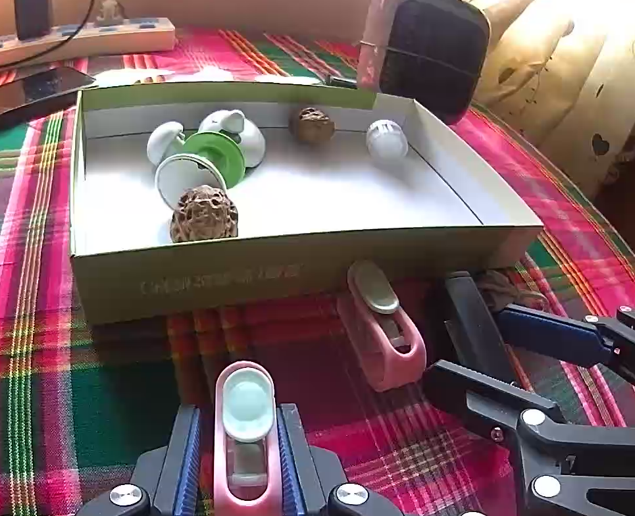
Q: What depth does the camera see the spot at <460, 488> at?
A: 12.6 cm
Q: I need to know if the spot at <491, 449> is closer than 20 cm to the camera. Yes or no?
A: Yes
Q: Distance from camera to the spot at <123, 24>: does it exceed 60 cm? Yes or no?
A: No
Q: Quick one: the spot at <349, 75> nearer the lens than the spot at <377, 77>? Yes or no?
A: No
Q: Verify: the spot at <346, 185> has smaller depth from the camera than the spot at <192, 214>. Yes or no?
A: No
